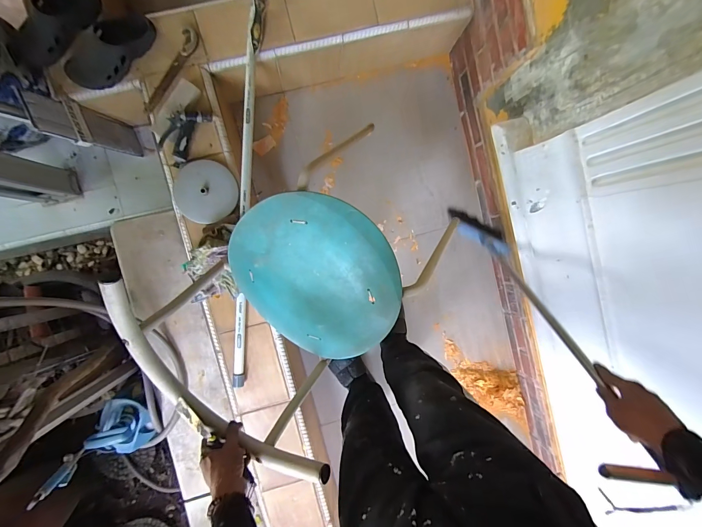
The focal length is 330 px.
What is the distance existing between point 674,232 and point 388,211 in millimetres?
746

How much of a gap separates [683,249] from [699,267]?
39 millimetres

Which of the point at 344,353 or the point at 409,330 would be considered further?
the point at 409,330

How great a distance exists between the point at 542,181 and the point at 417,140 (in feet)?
1.599

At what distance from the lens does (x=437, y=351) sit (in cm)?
121.0

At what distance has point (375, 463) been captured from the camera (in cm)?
70.1

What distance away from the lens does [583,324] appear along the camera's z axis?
81.0cm

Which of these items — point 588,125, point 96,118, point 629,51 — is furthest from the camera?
point 96,118

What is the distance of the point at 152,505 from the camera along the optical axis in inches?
57.15

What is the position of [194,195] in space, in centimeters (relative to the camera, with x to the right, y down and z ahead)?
(-41.5, -18.1, 87.7)

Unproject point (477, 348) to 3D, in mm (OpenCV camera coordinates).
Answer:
(470, 314, 1227)

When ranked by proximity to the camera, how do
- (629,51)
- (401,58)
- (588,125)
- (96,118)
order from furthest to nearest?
(401,58) > (96,118) > (588,125) > (629,51)

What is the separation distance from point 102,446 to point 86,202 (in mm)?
762

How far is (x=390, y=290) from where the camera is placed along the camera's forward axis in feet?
2.108

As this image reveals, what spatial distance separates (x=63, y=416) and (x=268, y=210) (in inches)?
26.17

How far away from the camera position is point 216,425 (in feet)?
2.014

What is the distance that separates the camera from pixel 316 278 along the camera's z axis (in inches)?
27.01

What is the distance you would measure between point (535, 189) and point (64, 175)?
1.352m

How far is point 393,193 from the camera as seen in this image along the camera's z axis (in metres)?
1.180

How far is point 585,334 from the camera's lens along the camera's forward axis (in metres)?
0.811

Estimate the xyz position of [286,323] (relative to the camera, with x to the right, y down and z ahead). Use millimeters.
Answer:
(-155, 144, 799)

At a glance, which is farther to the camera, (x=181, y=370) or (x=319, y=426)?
(x=319, y=426)

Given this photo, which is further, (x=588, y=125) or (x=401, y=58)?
(x=401, y=58)
